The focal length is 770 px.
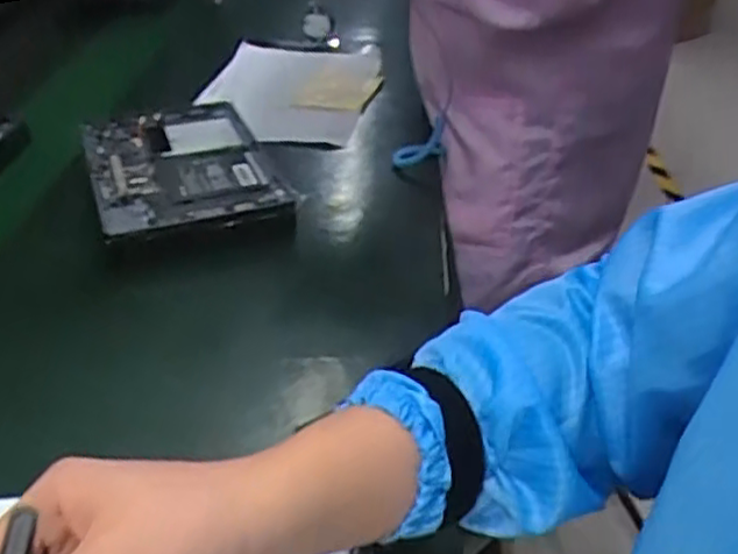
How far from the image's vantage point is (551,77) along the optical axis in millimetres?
739

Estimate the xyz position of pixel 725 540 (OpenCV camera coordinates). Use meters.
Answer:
(0.121, 0.090, 0.263)

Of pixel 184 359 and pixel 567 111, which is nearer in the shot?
pixel 184 359

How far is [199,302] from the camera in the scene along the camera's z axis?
0.638 metres

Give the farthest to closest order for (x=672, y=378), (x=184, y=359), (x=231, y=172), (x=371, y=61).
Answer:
1. (x=371, y=61)
2. (x=231, y=172)
3. (x=184, y=359)
4. (x=672, y=378)

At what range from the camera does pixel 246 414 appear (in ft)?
1.674

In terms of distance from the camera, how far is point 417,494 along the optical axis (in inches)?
13.17

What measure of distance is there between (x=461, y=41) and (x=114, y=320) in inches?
14.51

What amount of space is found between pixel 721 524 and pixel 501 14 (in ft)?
1.321

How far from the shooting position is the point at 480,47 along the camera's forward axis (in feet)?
2.189

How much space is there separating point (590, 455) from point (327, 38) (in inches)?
28.53

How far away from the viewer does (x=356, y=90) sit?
0.931m

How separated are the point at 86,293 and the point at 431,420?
359 millimetres

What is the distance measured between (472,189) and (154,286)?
1.217ft

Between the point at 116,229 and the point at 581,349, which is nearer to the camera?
the point at 581,349

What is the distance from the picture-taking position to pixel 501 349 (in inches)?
14.30

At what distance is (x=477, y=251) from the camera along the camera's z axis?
86.6 centimetres

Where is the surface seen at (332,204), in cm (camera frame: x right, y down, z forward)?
(-3.6, -7.1, 75.5)

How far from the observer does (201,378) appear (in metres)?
0.532

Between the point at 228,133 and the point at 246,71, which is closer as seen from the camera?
the point at 228,133

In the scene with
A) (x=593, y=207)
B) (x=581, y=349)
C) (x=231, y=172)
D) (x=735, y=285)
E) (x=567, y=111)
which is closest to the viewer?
(x=735, y=285)

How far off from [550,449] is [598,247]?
0.641 metres

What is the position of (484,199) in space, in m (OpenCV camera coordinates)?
(0.125, -0.084, 0.836)
